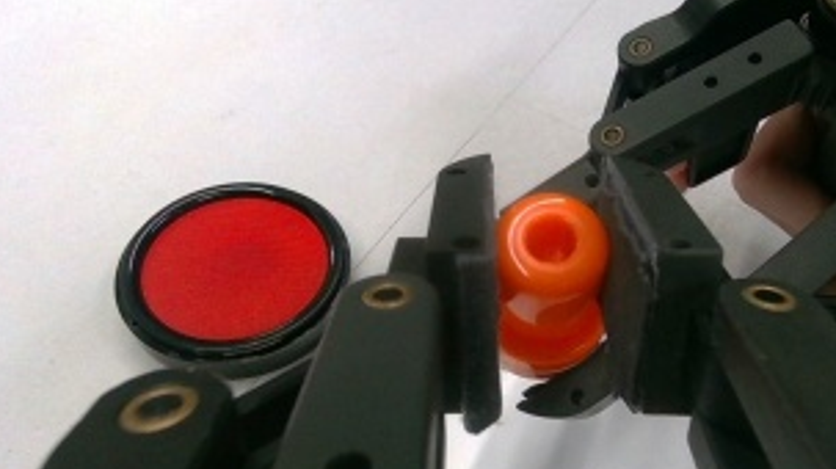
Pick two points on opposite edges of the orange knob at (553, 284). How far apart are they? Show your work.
True size ≈ 3.2 cm
Edges: (553, 194), (553, 373)
Apparent size = 373 - 194 = 179 px
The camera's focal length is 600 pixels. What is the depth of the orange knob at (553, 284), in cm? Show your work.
Depth = focal length × true size / apparent size = 600 × 3.2 / 179 = 10.7 cm
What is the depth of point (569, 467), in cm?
17.8
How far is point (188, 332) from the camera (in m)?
0.171
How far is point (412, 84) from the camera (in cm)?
27.1
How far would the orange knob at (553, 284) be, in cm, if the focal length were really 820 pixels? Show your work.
Depth = focal length × true size / apparent size = 820 × 3.2 / 179 = 14.7 cm
